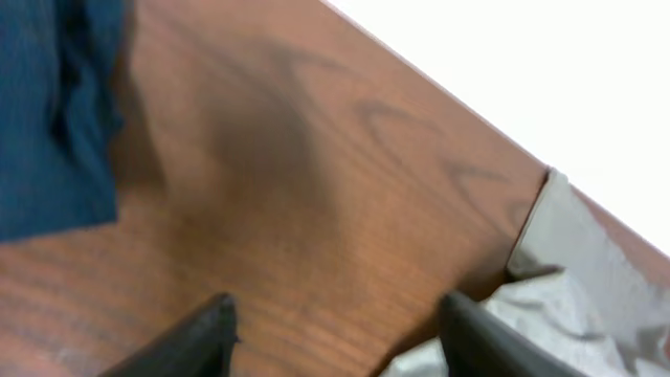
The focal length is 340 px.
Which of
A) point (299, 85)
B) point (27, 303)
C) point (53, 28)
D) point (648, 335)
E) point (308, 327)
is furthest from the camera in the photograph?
point (648, 335)

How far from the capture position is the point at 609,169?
0.417 metres

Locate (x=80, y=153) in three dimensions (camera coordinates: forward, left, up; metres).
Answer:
(0.129, 0.099, 0.014)

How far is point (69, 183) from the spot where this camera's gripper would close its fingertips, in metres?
0.106

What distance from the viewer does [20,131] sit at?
112 mm

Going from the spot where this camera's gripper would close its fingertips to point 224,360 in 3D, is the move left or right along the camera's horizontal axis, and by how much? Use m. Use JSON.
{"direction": "left", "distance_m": 0.029}

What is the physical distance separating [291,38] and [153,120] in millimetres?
141

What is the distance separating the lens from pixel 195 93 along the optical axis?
23.5cm

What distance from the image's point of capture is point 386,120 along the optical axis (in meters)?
0.320

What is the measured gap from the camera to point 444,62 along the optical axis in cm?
35.1

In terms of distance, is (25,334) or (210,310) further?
(25,334)

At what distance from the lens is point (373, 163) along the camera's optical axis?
0.296 meters

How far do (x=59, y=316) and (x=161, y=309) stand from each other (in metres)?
0.045

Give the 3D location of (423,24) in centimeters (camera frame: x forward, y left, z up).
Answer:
(32.2, -8.2, 15.7)

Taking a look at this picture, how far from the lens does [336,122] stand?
0.289 m

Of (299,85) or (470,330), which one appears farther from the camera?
(299,85)

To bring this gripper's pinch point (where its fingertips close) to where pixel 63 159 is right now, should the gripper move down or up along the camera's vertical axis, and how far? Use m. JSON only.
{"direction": "up", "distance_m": 0.045}

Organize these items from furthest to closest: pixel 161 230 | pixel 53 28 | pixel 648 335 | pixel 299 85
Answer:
1. pixel 648 335
2. pixel 299 85
3. pixel 161 230
4. pixel 53 28

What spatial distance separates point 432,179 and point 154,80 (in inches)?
9.63

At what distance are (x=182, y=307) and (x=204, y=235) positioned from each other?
4.3cm

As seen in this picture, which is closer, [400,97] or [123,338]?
[123,338]

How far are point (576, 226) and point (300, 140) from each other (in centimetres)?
38.2

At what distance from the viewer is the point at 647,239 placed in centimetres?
52.3

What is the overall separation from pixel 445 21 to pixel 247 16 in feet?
0.585

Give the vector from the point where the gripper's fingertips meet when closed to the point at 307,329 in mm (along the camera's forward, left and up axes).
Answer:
(128, 19, -58)

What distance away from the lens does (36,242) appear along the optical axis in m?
0.169

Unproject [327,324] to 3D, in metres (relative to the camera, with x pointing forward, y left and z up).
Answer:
(0.231, 0.007, -0.092)
